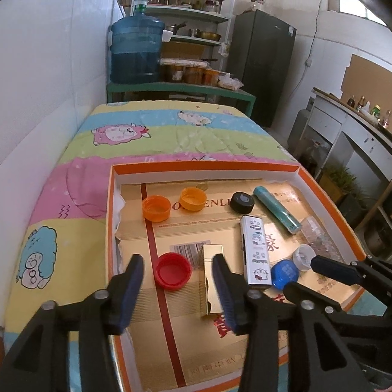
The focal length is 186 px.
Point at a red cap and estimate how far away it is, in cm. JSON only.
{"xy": [173, 274], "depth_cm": 14.6}
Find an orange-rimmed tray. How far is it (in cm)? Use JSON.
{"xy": [205, 165], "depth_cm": 23.1}
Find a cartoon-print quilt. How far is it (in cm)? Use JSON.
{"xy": [150, 133], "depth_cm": 34.4}
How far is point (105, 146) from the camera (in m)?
0.296
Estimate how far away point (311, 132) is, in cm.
109.5
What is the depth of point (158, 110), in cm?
45.6
